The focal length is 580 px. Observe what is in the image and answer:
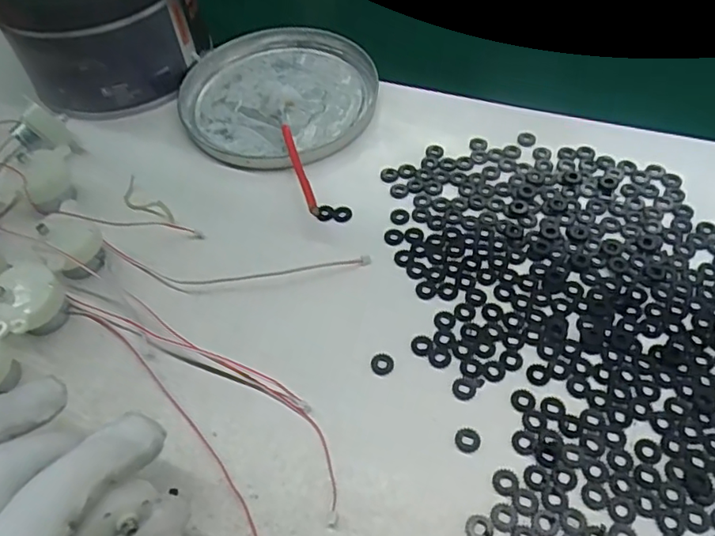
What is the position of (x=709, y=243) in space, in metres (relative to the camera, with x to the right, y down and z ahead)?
(0.183, -0.013, 0.301)

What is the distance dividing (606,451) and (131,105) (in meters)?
0.34

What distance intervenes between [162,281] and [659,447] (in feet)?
0.82

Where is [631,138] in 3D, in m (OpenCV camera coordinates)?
(0.166, -0.078, 0.350)

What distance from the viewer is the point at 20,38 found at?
0.36 metres

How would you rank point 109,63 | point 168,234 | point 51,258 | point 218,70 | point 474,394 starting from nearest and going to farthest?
point 474,394, point 51,258, point 168,234, point 109,63, point 218,70

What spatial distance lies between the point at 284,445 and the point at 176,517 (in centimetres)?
5.7

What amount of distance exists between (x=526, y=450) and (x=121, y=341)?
0.20m

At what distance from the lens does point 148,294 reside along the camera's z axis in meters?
0.30

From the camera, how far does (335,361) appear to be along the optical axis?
27.5 cm

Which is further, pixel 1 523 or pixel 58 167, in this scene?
pixel 58 167

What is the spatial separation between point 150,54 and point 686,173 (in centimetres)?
33.6

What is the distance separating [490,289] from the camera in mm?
295

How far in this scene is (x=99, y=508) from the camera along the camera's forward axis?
19.8 centimetres

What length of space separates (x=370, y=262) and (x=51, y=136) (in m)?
0.22

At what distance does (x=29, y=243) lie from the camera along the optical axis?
290mm

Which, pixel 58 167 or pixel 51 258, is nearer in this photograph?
pixel 51 258

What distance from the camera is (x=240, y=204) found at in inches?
13.27

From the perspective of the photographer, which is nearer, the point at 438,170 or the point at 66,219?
the point at 66,219

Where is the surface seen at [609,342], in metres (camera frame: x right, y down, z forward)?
(0.118, 0.035, 0.271)

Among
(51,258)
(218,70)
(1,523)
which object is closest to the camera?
(1,523)

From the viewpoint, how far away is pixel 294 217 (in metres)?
0.33

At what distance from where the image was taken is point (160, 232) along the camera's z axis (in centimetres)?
32.3
